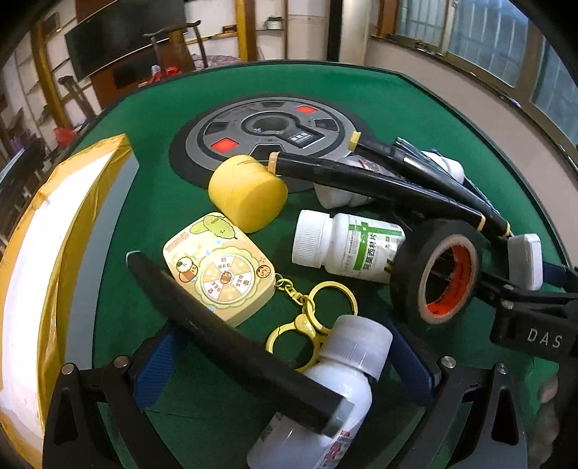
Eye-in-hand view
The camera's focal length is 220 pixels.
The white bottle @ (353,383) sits 0.069 metres from the camera.
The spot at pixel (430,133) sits 0.267 metres from the camera.
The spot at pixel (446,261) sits 0.106 metres from the camera.
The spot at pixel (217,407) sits 0.088 metres from the camera.
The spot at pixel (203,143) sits 0.223 metres from the camera.
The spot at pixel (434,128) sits 0.281 metres from the camera.
